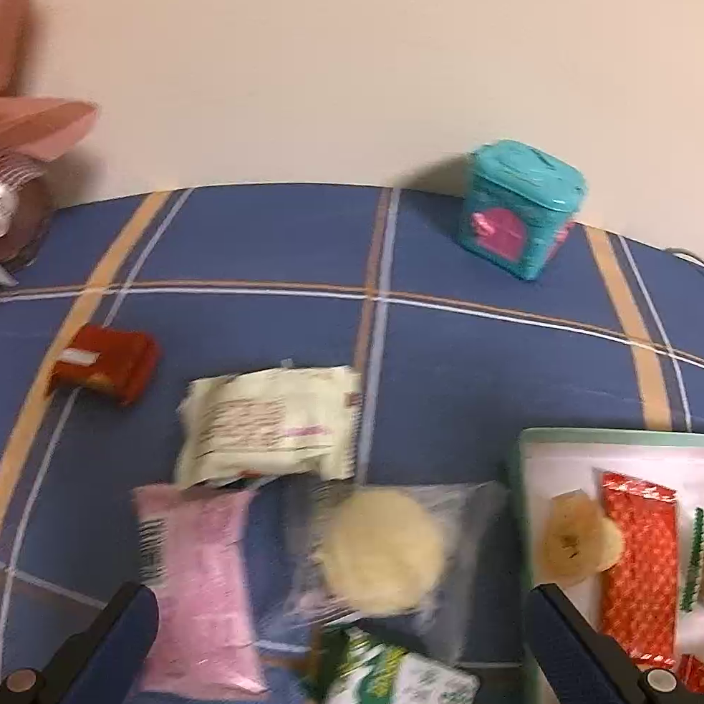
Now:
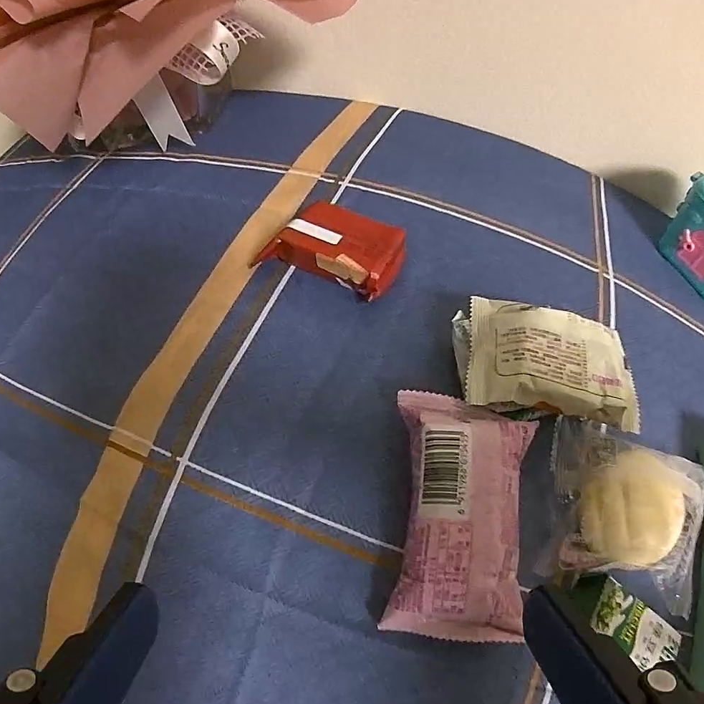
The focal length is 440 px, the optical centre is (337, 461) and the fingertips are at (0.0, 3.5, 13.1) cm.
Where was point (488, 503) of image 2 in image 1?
[187, 579]
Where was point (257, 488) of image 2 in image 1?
[58, 585]
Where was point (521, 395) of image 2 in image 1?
[218, 471]
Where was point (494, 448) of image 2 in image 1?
[190, 528]
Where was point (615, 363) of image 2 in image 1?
[321, 408]
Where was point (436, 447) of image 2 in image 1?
[146, 536]
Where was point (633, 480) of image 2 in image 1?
[353, 528]
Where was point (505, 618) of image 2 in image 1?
[228, 679]
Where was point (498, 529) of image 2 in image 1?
[199, 601]
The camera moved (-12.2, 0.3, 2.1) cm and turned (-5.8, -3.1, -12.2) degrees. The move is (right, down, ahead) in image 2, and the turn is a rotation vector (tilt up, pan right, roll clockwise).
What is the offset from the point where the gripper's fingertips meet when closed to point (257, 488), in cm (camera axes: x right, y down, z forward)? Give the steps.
Match in image 1: (58, 585)
Lens distortion: too large to triangulate
Depth by eye ≈ 19.9 cm
Right of the camera = (x − centre x) × depth / focal length = (257 − 337) × 19.9 / 440 = -3.6 cm
Down from the camera = (y − centre y) × depth / focal length = (488 − 461) × 19.9 / 440 = 1.2 cm
From the fingertips = (right, down, depth) − fingertips = (-3.6, 1.2, 19.9) − (0.0, 3.5, 13.1) = (-3.6, -2.3, 6.8) cm
Would closing now pinch that exact spot? no
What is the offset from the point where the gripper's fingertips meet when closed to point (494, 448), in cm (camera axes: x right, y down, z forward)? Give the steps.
Match in image 1: (190, 528)
Lens distortion: small
With the camera's turn undone = (190, 528) rotated by (5.8, 3.1, 12.2) degrees = (211, 453)
Disparity in x = 211 − 494 = -283 px
Pixels from centre = 211 − 337 = -126 px
Depth = (focal length × move right − pixels from centre × move ahead) / disparity = (440 × (-12.2) − (-126) × 2.1) / (-283) = (-5368 − (-264.6)) / (-283) = -5103.4 / (-283) = 18.0 cm
Right of the camera ≈ 6.7 cm
Down from the camera ≈ -0.5 cm
From the fingertips = (right, down, depth) − fingertips = (6.7, -0.5, 18.0) − (0.0, 3.5, 13.1) = (6.7, -4.0, 4.9) cm
Would closing now pinch that exact spot? no
